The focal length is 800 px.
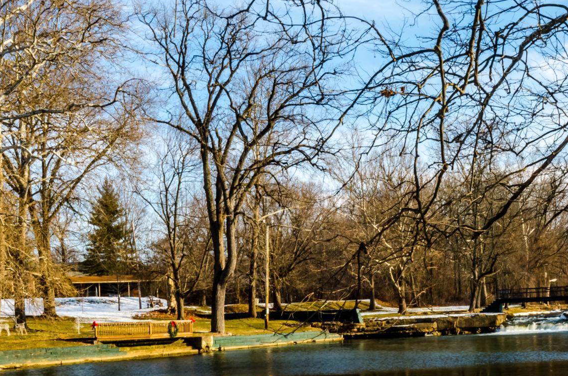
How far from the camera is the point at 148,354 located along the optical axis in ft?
91.6

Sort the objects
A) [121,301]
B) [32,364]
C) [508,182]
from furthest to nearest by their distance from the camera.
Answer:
[121,301]
[32,364]
[508,182]

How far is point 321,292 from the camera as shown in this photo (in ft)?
18.2

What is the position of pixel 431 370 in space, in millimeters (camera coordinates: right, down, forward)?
(3708, 4593, 19918)

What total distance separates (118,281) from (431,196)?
58.0 meters

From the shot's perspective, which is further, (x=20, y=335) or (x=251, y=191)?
(x=251, y=191)

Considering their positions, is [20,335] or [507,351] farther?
[20,335]

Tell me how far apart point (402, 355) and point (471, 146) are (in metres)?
19.9

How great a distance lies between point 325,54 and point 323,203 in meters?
30.8

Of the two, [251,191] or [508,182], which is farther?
[251,191]

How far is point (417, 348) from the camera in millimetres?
28246

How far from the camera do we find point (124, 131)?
85.3 ft

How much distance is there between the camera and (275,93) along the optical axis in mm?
30819

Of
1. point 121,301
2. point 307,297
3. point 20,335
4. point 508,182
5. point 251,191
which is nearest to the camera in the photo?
point 307,297

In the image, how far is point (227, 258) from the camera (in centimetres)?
3363

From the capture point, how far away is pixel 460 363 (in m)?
21.3

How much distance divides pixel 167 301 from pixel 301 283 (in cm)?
1418

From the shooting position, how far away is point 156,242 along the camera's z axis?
2379 inches

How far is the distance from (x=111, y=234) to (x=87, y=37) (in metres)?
39.1

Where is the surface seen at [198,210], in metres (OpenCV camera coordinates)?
(-6.21, 1.67, 59.11)

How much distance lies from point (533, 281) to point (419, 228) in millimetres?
60601

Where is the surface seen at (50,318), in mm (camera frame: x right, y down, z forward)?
(-10996, 6173, 38351)

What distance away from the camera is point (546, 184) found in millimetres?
6875
